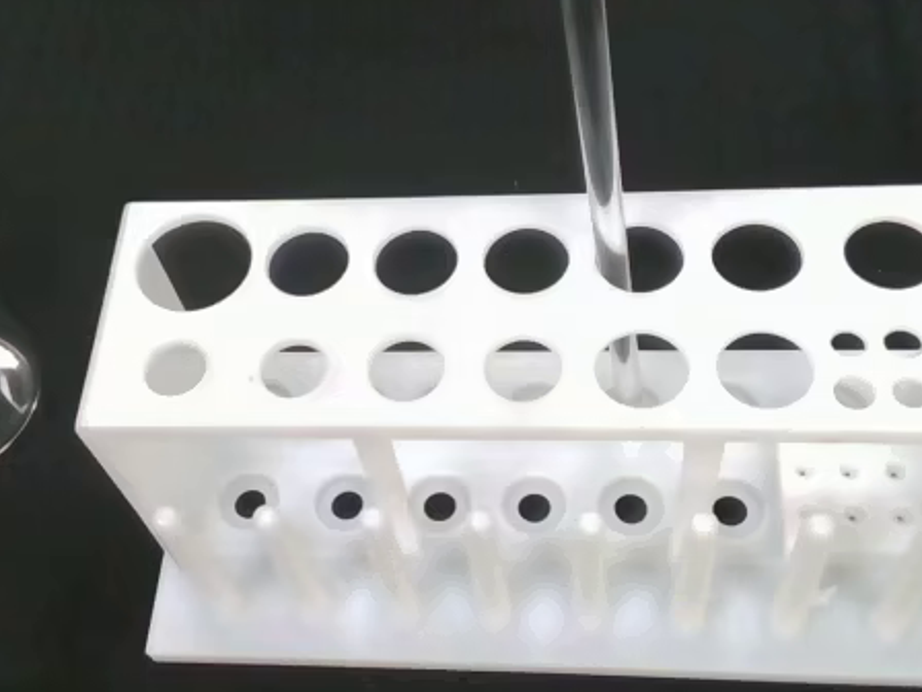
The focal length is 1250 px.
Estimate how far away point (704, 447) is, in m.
0.30
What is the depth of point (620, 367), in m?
0.32
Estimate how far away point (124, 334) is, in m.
0.32
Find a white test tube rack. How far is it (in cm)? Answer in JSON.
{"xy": [363, 431], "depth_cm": 30.2}
